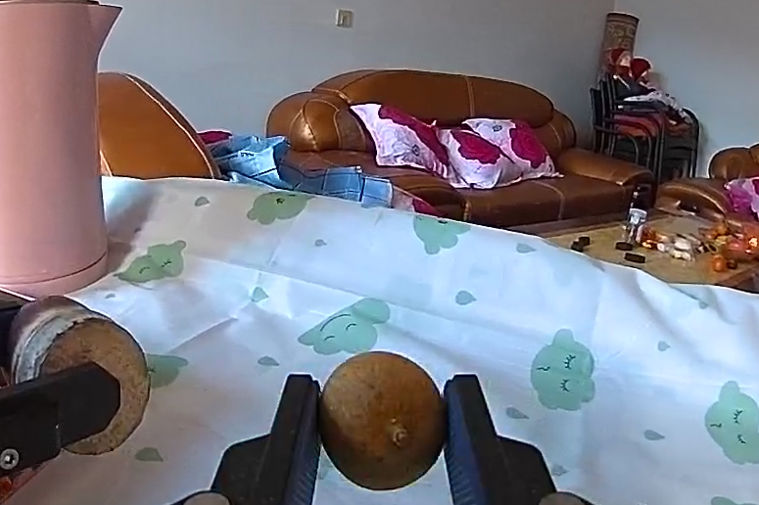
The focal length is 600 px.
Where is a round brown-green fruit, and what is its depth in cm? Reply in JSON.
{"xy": [379, 433], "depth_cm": 10.6}
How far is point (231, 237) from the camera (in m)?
0.47
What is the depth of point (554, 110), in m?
3.69
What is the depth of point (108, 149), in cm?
126.2
